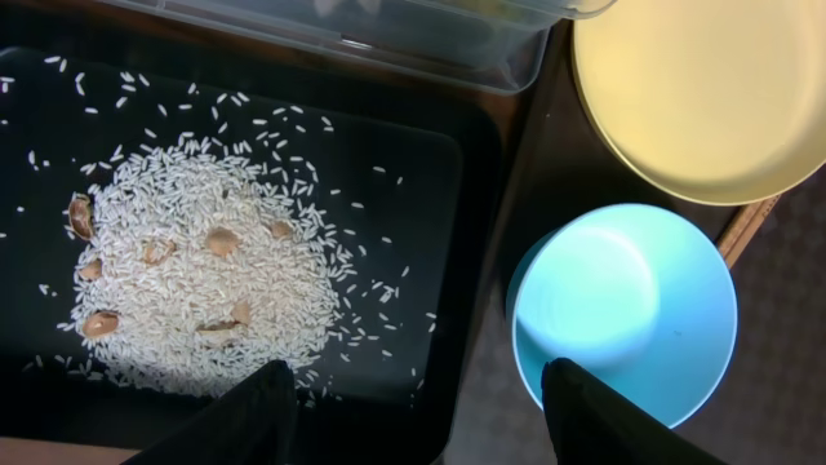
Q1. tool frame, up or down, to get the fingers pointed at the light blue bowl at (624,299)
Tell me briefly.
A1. The gripper should go down.

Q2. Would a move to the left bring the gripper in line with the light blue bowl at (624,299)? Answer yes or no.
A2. no

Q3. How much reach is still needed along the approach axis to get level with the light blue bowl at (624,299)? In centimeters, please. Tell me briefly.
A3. Something like 14.0cm.

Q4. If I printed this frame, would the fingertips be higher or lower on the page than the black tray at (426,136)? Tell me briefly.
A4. The fingertips are lower in the frame.

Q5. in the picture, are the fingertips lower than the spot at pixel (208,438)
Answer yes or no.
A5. No.

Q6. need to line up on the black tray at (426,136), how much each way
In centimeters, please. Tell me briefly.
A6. You'd go 0.6cm to the right and 1.7cm up.

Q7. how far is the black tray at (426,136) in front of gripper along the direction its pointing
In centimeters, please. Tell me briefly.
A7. Something like 16.8cm.

